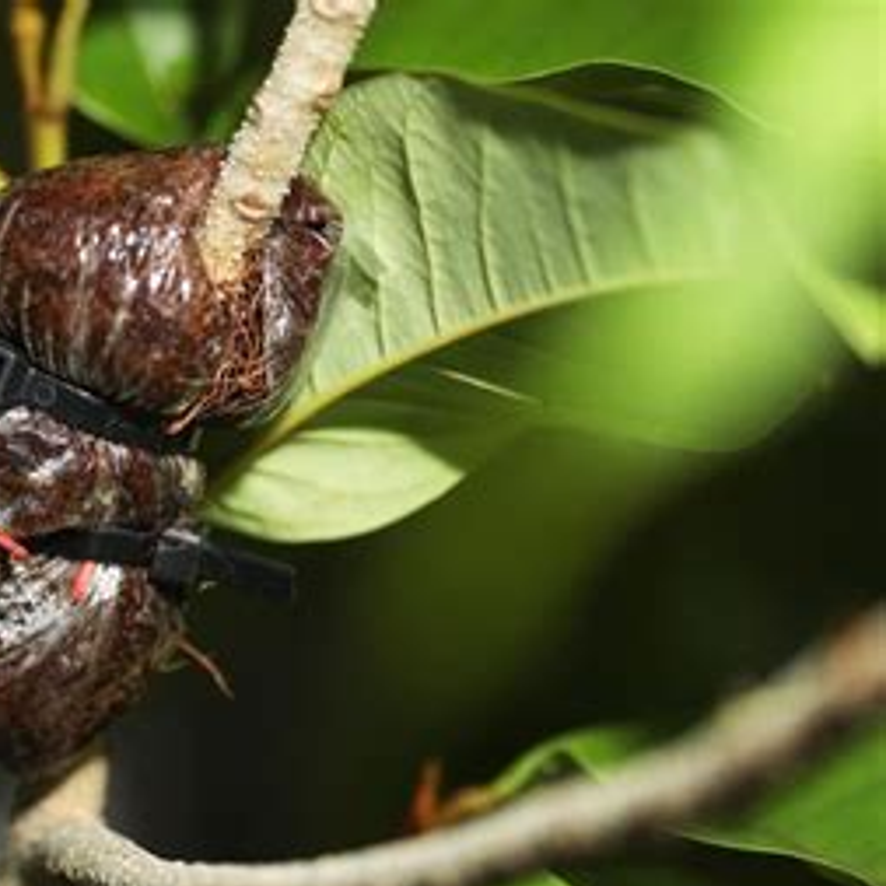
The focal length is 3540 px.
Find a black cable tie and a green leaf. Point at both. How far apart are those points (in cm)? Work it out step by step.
Black cable tie: at (173, 558), depth ≈ 70.2 cm
Green leaf: at (474, 274), depth ≈ 70.2 cm
Difference across the image ≈ 8.2 cm
Depth difference = 70.2 - 70.2 = 0.0 cm
Distance = sqrt(difference across the image^2 + depth difference^2) = sqrt(8.2^2 + 0.0^2) = 8.2 cm
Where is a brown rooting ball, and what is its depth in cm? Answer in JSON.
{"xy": [148, 285], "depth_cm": 66.4}
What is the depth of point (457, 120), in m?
0.693
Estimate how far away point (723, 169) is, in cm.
66.3
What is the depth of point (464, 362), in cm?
71.6
